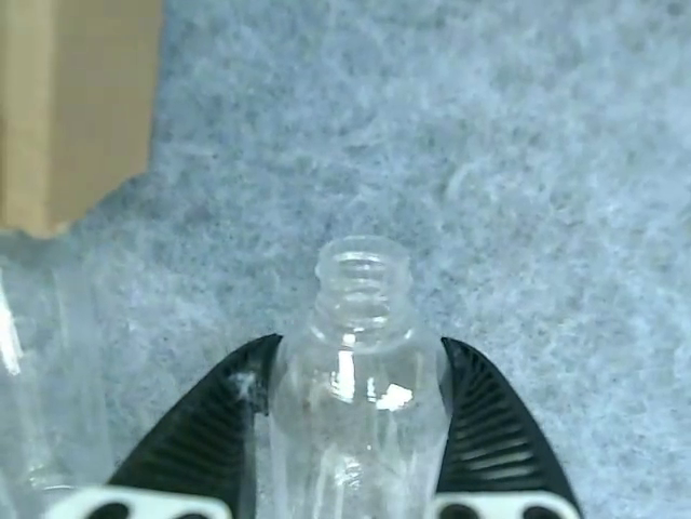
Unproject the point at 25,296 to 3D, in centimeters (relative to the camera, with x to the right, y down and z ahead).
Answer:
(-8.5, 0.9, 12.5)

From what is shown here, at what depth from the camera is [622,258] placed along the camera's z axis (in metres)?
0.114

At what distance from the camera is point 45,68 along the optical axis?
6.1 centimetres

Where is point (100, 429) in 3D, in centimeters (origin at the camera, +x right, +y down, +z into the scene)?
(-7.5, 4.9, 14.3)

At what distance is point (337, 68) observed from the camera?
0.099 metres

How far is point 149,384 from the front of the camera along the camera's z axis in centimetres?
13.5

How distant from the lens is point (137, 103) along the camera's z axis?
0.092 m

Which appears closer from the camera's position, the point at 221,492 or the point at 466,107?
the point at 221,492

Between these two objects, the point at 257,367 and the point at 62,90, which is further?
the point at 257,367

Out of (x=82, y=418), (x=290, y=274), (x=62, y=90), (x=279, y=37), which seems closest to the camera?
(x=62, y=90)

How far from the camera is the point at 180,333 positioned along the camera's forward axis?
127 mm

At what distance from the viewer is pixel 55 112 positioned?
6.5 cm

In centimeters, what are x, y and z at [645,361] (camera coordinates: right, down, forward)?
(7.4, 2.6, 12.5)

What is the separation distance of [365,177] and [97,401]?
10.0 centimetres

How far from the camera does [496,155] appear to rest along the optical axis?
10.5cm

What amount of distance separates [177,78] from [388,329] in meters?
0.070

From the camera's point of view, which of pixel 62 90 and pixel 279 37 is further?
pixel 279 37

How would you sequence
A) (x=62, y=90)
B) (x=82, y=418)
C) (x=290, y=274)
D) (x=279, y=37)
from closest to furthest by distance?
(x=62, y=90) → (x=279, y=37) → (x=290, y=274) → (x=82, y=418)

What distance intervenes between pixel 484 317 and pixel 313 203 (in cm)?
5.1

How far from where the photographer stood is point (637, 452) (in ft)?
0.454

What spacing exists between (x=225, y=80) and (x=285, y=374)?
6.4 cm

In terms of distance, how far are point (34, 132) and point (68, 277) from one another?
0.068 m

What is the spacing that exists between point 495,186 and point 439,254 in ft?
0.065
